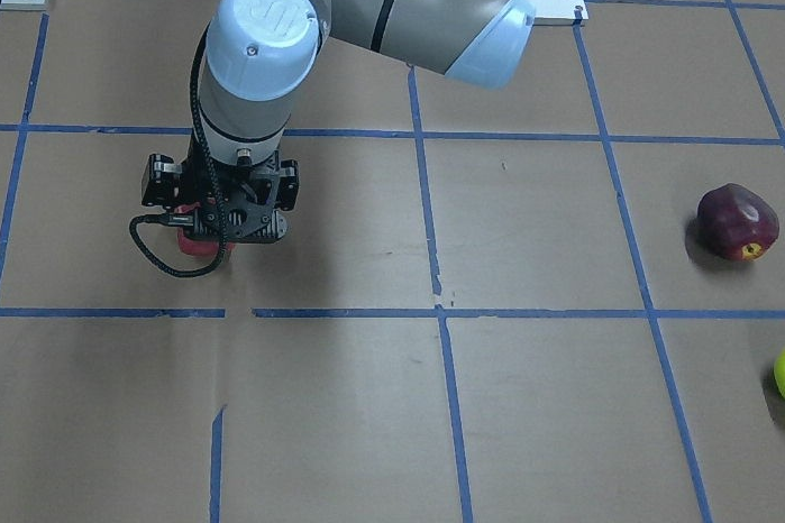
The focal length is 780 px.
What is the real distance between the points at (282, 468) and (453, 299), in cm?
26.3
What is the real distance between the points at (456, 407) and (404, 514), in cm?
12.1
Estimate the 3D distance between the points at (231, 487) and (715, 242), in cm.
60.0
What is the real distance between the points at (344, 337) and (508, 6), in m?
0.403
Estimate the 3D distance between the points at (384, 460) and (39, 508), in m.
0.337
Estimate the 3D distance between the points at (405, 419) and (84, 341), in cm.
34.6
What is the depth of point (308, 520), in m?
0.752
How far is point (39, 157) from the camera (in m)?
0.938
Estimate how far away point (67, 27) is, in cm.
103.9
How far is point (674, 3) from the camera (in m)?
1.113
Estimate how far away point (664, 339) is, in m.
0.861
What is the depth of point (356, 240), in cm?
90.6
